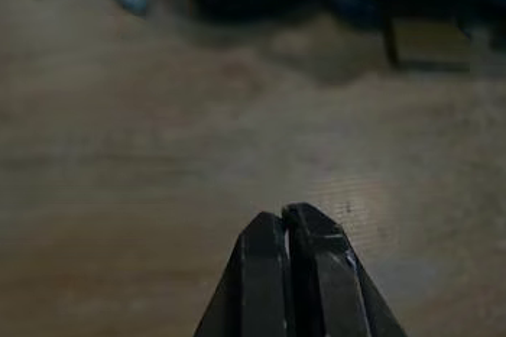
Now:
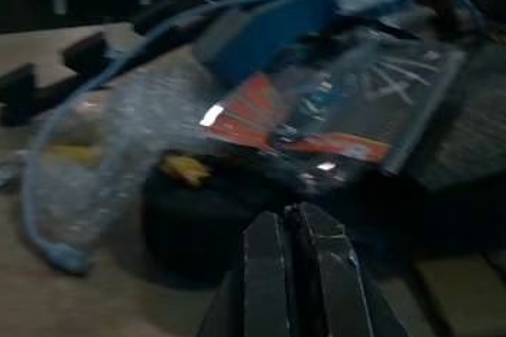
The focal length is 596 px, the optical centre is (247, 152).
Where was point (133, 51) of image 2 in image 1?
out of view
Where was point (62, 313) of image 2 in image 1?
[126, 32]
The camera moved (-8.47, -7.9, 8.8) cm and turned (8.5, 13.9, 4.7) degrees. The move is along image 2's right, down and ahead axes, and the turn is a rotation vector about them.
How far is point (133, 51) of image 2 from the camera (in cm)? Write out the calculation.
In image 1: out of view, so can't triangulate
Depth by eye ≈ 38.2 cm
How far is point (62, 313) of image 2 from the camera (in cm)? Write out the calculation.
In image 1: (126, 32)
Lens distortion: small
Corrected for the turn = (126, 32) rotated by (-8.5, -13.9, -4.7) degrees = (-39, 133)
Parallax in y = 133 − 313 = -180 px
Pixels from centre = 133 − 152 = -19 px
Depth = (focal length × move down − pixels from centre × move ahead) ÷ parallax = (596 × (-7.9) − (-19) × 8.8) ÷ (-180) = (-4708.4 − (-167.2)) ÷ (-180) = -4541.2 ÷ (-180) = 25.2 cm
